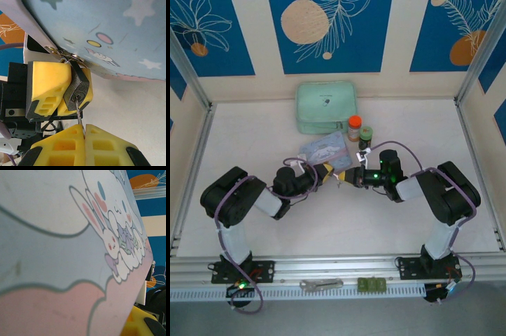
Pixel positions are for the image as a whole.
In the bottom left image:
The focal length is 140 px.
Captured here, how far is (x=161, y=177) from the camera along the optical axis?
2.011ft

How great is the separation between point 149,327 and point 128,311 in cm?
1.2

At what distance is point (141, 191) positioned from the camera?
69.7cm

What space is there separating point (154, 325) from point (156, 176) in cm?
73.9

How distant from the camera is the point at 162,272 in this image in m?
0.65

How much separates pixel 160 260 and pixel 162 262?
0.050 ft

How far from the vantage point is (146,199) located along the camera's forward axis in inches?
28.12

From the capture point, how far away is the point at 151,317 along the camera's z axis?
0.203 feet

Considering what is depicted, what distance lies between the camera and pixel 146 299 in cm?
23.8

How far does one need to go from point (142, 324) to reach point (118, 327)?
1.0 cm

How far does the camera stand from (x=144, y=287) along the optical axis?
182mm

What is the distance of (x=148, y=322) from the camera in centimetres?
5.7

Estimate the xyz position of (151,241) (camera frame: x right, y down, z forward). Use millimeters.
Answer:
(354, -60, 680)

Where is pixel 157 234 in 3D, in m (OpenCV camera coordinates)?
(0.383, -0.096, 0.678)
